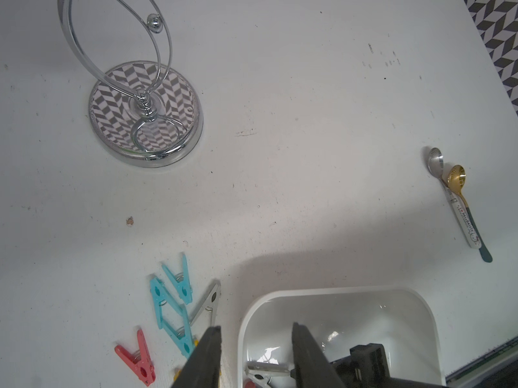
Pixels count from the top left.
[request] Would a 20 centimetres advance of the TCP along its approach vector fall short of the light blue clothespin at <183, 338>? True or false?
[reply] False
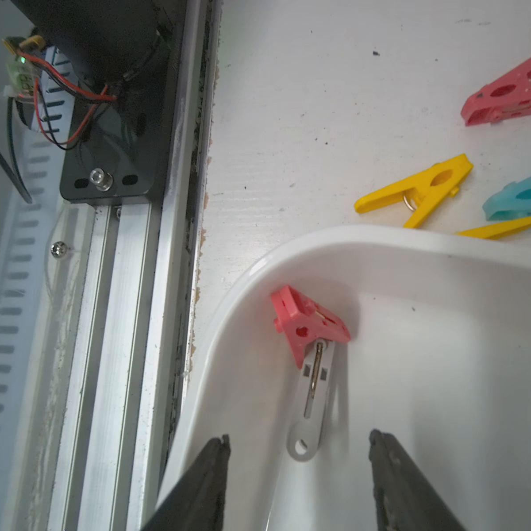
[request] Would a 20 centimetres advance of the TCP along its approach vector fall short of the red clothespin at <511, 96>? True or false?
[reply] False
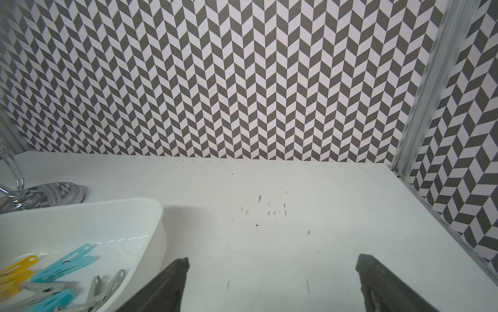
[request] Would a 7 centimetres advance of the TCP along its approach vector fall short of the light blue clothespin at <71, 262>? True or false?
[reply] True
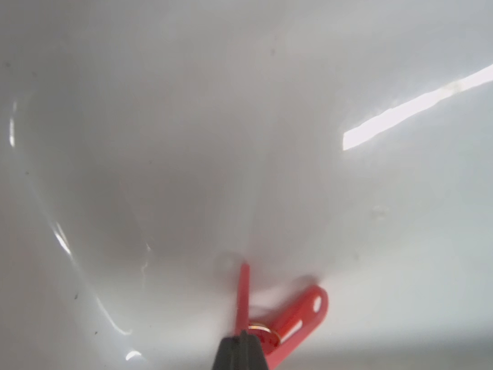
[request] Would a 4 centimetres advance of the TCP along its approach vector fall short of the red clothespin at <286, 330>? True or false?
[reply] False
